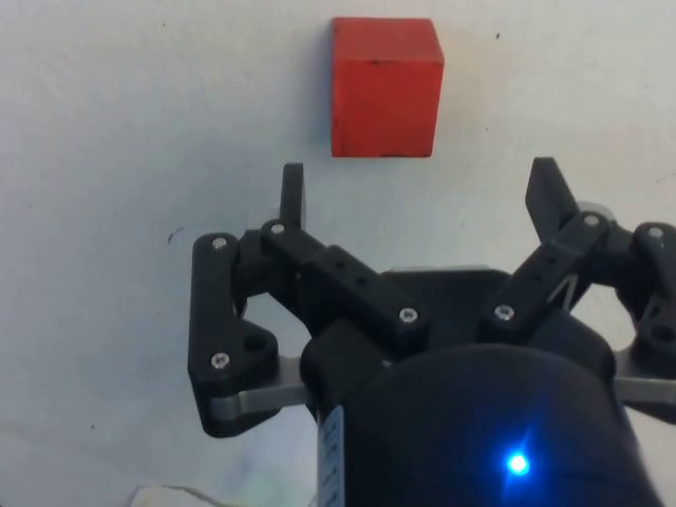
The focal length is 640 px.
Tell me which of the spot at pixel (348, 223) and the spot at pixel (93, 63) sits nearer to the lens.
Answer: spot at pixel (93, 63)
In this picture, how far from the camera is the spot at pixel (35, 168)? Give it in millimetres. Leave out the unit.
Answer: 368
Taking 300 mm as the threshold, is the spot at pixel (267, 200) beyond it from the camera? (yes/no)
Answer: Yes
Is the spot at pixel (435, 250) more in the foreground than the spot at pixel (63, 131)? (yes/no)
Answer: No
